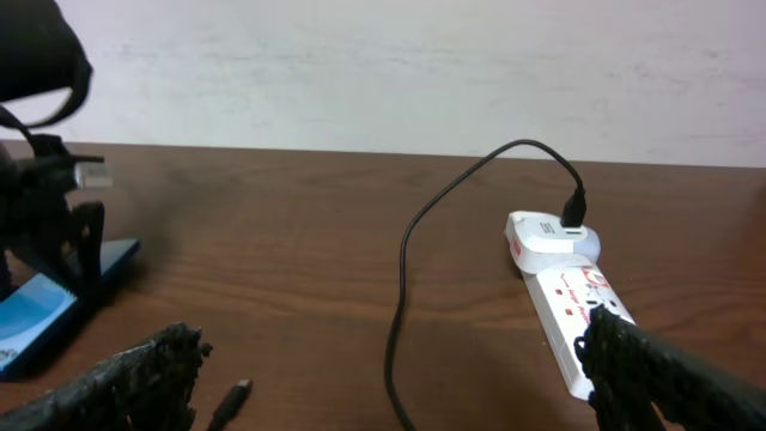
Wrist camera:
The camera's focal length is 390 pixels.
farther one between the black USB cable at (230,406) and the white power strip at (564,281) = white power strip
